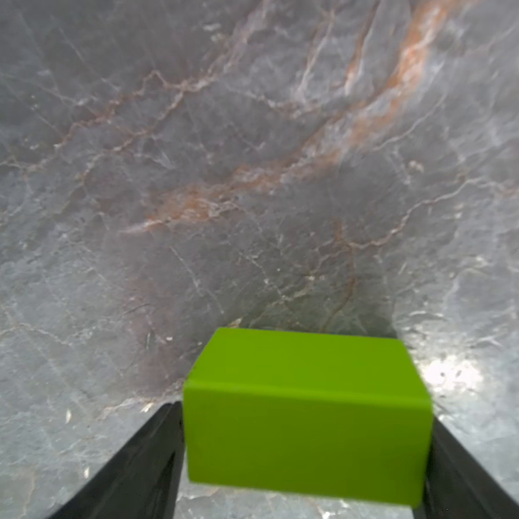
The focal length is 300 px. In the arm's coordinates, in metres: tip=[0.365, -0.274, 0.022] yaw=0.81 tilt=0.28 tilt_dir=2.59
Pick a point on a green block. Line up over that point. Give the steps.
Green block: pixel (307, 413)
Spot straight below the gripper: (285, 424)
Gap right in the picture: about 0.007 m
Gap up in the picture: about 0.018 m
Picture right, in the arm's axes = (cos(yaw), sin(yaw)) = (cos(0.81), sin(0.81)) = (0.689, 0.724)
Picture up, in the arm's axes = (-sin(yaw), cos(yaw)) = (-0.724, 0.689)
Move = gap right * picture right + gap up * picture up = 0.007 * (0.689, 0.724) + 0.018 * (-0.724, 0.689) = (-0.008, 0.017) m
New position = tip + move = (0.365, -0.274) + (-0.008, 0.017) = (0.357, -0.257) m
Length of the move = sqrt((-0.008)^2 + 0.017^2) = 0.019 m
Already lined up (within 0.02 m)? 0.019 < 0.02, so yes
